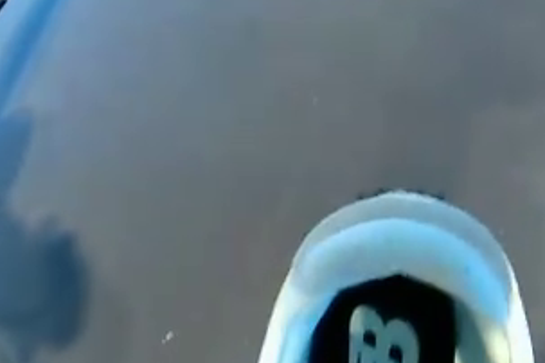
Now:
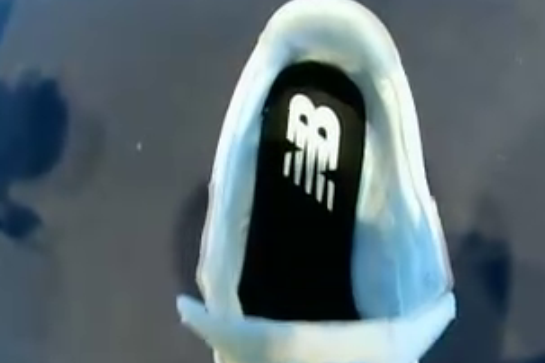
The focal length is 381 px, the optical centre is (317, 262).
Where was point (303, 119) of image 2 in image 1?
[369, 338]
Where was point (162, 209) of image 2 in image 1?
out of view
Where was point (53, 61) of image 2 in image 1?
[72, 213]
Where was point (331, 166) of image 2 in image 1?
out of view
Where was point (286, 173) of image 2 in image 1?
out of view
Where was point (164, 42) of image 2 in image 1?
[190, 200]
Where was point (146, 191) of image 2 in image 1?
out of view
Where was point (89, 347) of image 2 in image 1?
out of view
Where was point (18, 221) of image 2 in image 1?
out of view
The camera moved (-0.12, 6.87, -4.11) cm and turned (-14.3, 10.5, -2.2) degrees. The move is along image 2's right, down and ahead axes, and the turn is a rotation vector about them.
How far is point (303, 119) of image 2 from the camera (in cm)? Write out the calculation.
In image 1: (369, 338)
Lens distortion: too large to triangulate
Estimated depth: about 19.2 cm
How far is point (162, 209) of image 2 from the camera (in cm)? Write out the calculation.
In image 1: out of view, so can't triangulate
Estimated depth: about 23.9 cm
